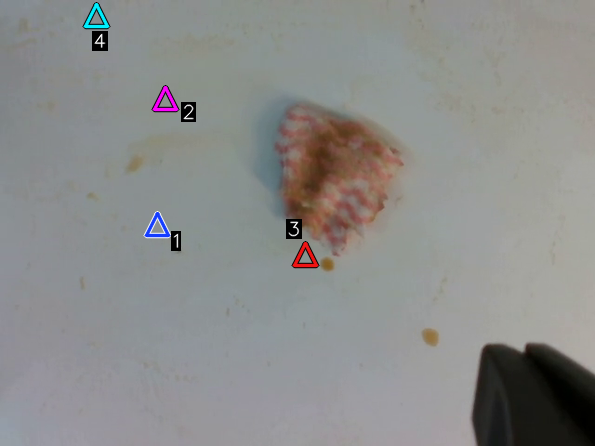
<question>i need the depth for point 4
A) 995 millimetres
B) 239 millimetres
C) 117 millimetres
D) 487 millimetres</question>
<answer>D) 487 millimetres</answer>
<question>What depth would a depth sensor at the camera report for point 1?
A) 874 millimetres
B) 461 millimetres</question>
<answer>B) 461 millimetres</answer>
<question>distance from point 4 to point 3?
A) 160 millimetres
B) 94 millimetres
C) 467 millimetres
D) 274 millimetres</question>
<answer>D) 274 millimetres</answer>
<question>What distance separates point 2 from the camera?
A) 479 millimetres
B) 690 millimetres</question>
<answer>A) 479 millimetres</answer>
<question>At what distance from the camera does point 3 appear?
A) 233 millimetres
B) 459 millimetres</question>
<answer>B) 459 millimetres</answer>
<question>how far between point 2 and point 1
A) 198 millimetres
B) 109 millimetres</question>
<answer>B) 109 millimetres</answer>
